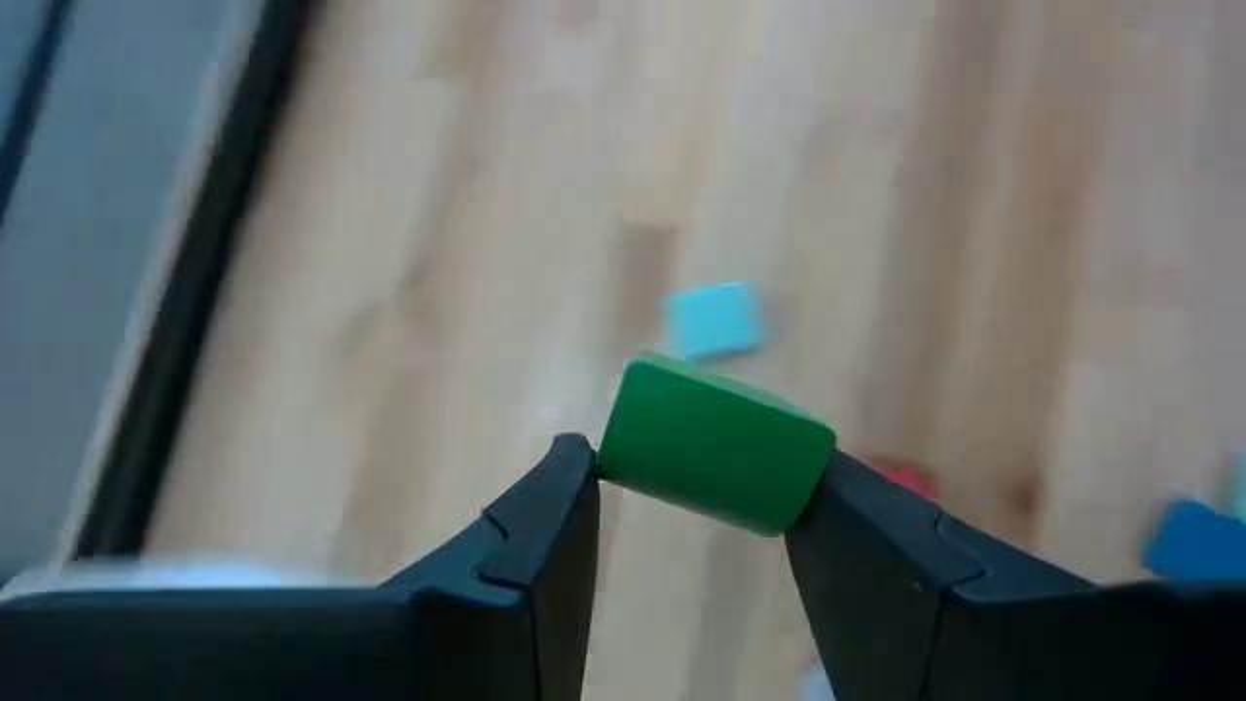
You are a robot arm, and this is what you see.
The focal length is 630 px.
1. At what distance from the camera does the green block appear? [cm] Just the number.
8.6
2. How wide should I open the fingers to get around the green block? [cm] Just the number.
1.9
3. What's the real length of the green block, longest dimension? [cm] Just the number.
3.0
